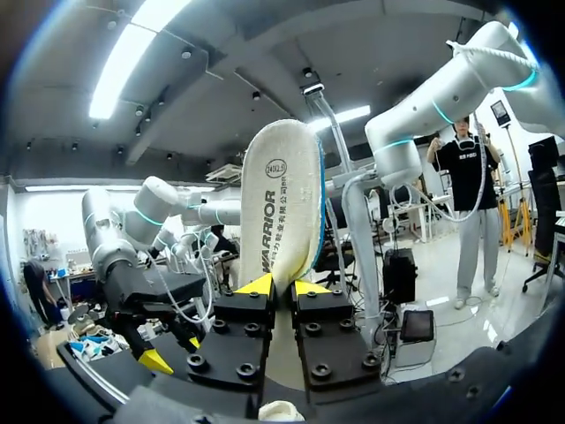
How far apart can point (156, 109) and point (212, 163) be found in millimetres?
3160

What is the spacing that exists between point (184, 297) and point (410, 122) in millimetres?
1541

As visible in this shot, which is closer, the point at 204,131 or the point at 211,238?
the point at 211,238

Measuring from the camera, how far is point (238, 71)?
7.291 ft

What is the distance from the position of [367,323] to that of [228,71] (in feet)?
9.83

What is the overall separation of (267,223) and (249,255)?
0.03 meters

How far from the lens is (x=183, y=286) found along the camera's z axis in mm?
1133

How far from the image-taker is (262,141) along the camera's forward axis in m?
0.13

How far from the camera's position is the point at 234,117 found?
347.0 cm

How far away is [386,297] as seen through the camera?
107.6 centimetres

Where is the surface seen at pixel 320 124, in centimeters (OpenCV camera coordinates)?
(62.6, -145.8, 302.0)

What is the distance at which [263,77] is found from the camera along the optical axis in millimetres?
2491

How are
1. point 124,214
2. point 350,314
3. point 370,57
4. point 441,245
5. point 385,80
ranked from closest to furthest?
point 350,314 → point 124,214 → point 370,57 → point 441,245 → point 385,80

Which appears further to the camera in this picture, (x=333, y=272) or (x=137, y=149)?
(x=137, y=149)

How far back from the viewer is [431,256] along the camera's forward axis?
2.20 metres

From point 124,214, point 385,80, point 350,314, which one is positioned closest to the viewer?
point 350,314

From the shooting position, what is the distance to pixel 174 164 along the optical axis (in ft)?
15.06

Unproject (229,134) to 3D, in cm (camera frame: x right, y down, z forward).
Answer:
(-133.4, -177.0, 413.9)

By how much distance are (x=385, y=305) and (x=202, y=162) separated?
5.82 meters

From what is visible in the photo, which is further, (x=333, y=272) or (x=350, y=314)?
(x=333, y=272)

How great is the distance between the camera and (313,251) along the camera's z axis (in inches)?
4.18

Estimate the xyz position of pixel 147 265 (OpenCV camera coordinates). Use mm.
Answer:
(-1074, 453, 1133)

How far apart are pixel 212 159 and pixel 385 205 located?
17.504ft
